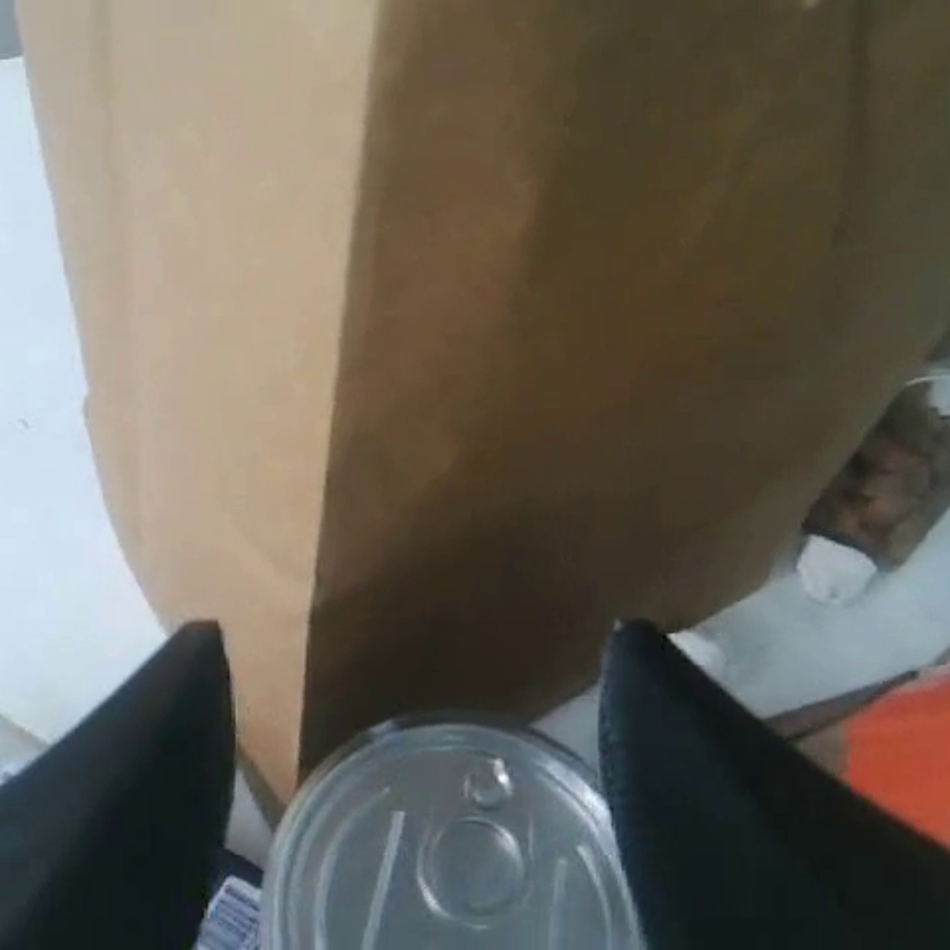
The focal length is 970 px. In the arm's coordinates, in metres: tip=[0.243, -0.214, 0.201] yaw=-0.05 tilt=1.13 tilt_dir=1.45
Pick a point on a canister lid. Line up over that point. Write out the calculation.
Canister lid: pixel (458, 842)
Spot straight below the gripper: (350, 904)
Offset right in the picture ≈ 0.019 m
Offset up in the picture ≈ 0.012 m
Picture right, in the arm's axes = (cos(yaw), sin(yaw)) = (cos(-0.05), sin(-0.05)) = (0.999, -0.050)
Picture up, in the arm's axes = (-sin(yaw), cos(yaw)) = (0.050, 0.999)
Move = offset right × picture right + offset up × picture up = 0.019 × (0.999, -0.050) + 0.012 × (0.050, 0.999) = (0.020, 0.011) m
Target = tip + move = (0.243, -0.214) + (0.020, 0.011) = (0.263, -0.203) m
Distance to move = √(0.020² + 0.011²) = 0.023 m
Lined up before the move (within 0.02 m)? 0.023 ≥ 0.02, so no
